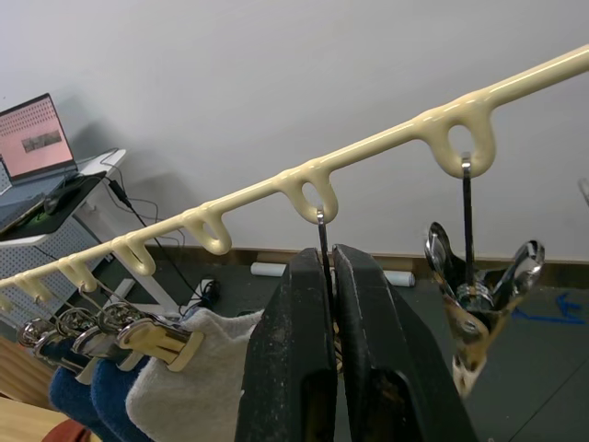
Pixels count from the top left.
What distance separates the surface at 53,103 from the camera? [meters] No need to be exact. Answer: 1.13
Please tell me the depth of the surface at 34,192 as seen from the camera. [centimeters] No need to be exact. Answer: 102
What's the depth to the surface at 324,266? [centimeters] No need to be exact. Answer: 10
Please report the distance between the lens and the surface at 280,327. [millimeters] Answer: 66
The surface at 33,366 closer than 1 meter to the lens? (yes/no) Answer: yes
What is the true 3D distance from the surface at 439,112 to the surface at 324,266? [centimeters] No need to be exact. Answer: 5
